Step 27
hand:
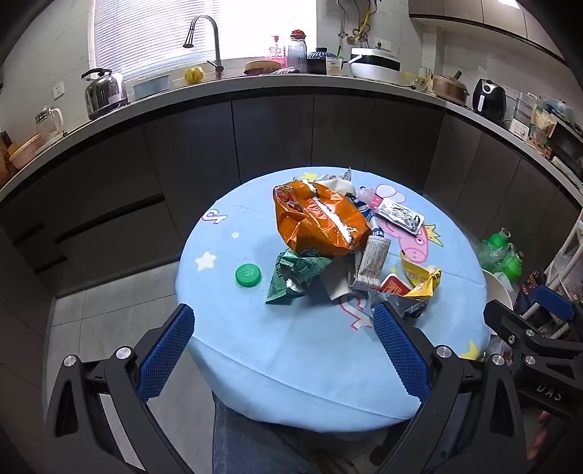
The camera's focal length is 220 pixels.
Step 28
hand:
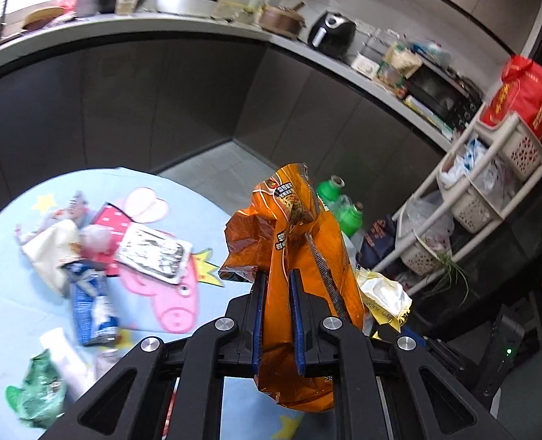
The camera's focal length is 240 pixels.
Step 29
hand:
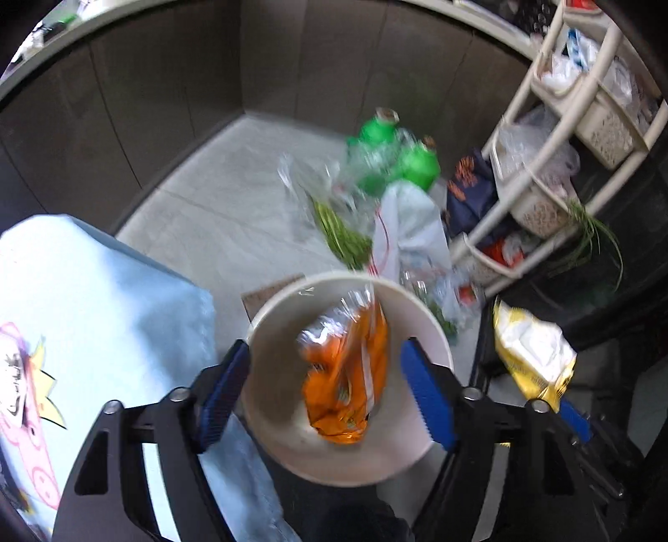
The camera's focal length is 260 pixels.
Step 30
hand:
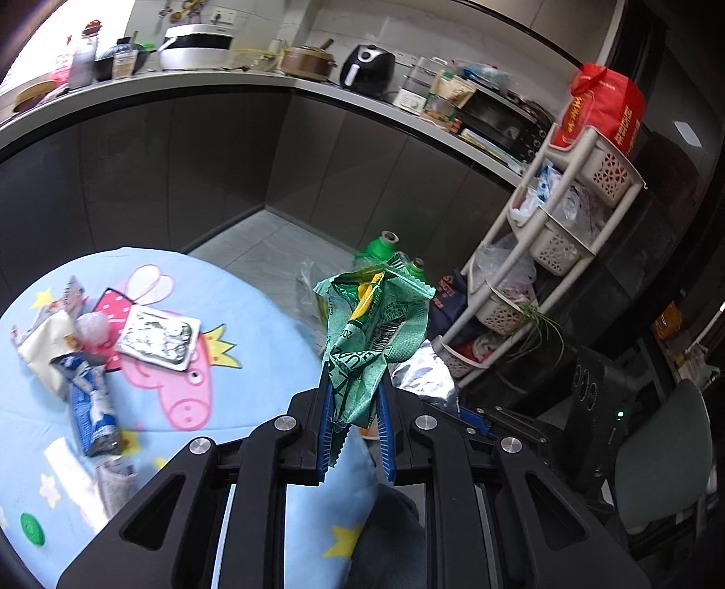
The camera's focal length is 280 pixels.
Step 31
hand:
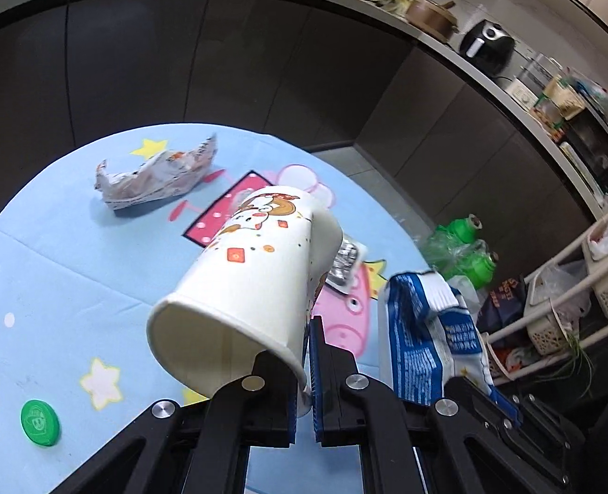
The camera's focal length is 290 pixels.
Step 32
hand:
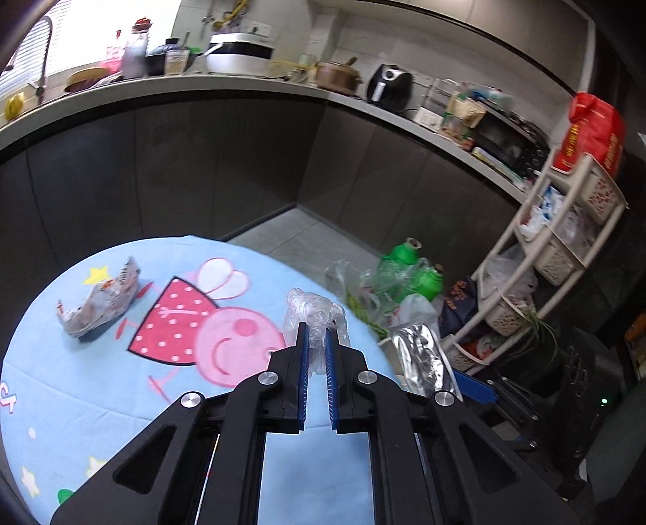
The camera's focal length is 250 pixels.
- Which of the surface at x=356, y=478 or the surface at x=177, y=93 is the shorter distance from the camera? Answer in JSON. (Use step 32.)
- {"answer": "surface at x=356, y=478"}
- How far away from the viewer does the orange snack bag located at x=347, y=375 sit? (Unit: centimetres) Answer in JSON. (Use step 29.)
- {"answer_cm": 21.0}
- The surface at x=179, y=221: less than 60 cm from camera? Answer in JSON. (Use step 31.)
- {"answer": true}
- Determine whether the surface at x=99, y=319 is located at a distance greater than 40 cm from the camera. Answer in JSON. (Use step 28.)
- {"answer": false}
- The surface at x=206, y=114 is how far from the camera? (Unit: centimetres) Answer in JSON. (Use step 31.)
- {"answer_cm": 79.4}
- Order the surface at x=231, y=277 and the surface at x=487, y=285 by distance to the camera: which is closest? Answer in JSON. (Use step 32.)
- {"answer": "surface at x=231, y=277"}
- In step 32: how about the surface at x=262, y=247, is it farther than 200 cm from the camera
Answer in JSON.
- {"answer": false}
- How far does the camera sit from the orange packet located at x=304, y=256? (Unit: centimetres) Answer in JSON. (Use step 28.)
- {"answer_cm": 11.2}
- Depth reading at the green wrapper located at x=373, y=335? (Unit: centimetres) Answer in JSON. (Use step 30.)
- {"answer_cm": 12.4}
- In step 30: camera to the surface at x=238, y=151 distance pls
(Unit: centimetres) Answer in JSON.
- {"answer_cm": 101.2}
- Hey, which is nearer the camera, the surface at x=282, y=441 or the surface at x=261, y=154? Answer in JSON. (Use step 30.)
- {"answer": "surface at x=282, y=441"}
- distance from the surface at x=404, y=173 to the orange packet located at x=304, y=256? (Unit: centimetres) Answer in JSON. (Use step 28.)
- {"answer_cm": 125.0}
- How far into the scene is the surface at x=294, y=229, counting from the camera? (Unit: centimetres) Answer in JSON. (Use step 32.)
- {"answer_cm": 145.0}
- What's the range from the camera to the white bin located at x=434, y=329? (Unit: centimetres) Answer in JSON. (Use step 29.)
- {"answer_cm": 23.1}
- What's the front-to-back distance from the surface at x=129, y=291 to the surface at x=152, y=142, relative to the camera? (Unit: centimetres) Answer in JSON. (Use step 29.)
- {"answer_cm": 57.0}
